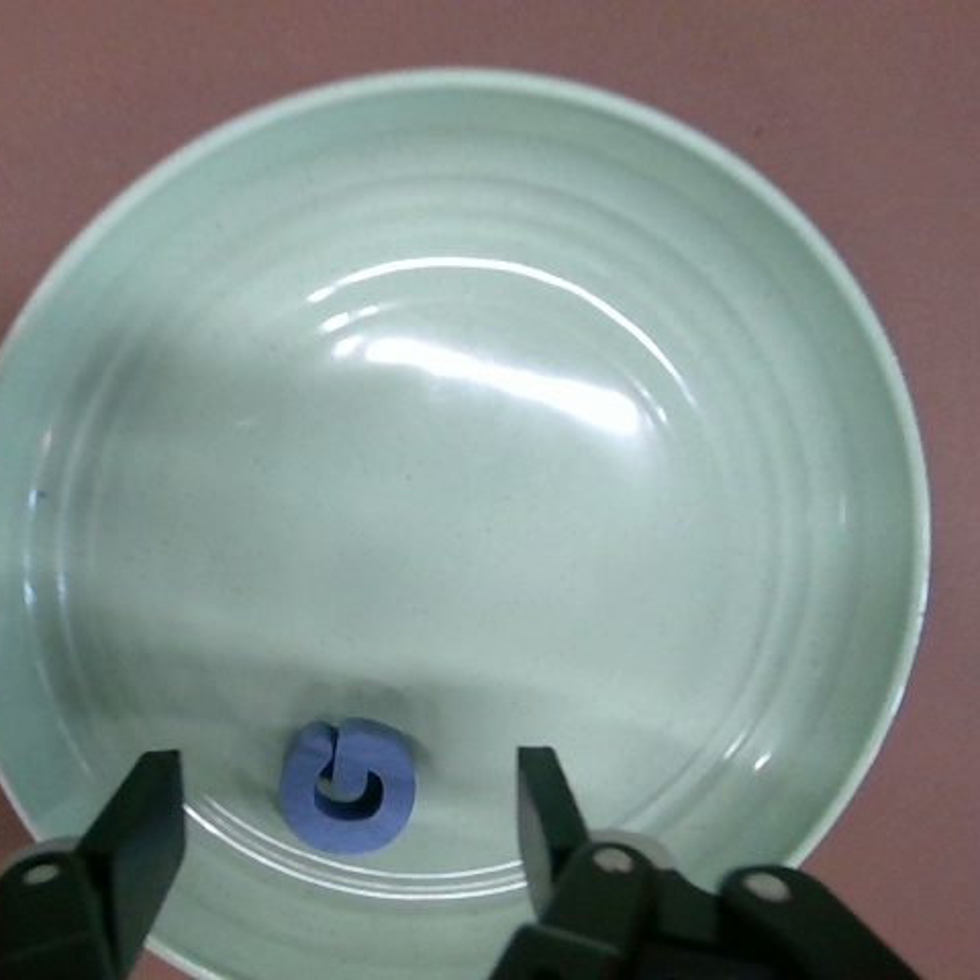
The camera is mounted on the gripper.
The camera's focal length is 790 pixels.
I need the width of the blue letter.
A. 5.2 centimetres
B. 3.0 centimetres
B.
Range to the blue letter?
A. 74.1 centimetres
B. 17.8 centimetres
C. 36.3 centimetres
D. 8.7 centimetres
B.
